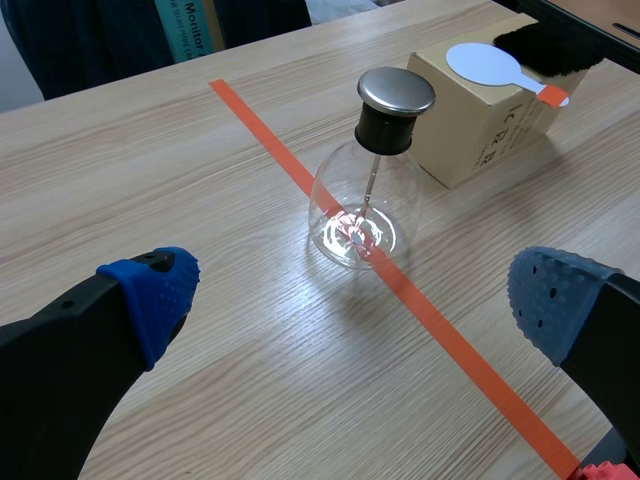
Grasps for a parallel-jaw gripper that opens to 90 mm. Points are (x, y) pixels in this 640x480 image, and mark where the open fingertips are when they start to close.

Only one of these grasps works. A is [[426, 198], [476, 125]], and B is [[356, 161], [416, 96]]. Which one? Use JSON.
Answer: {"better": "B", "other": "misses"}

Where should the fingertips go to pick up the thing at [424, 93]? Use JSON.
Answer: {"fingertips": [[344, 128], [432, 129]]}

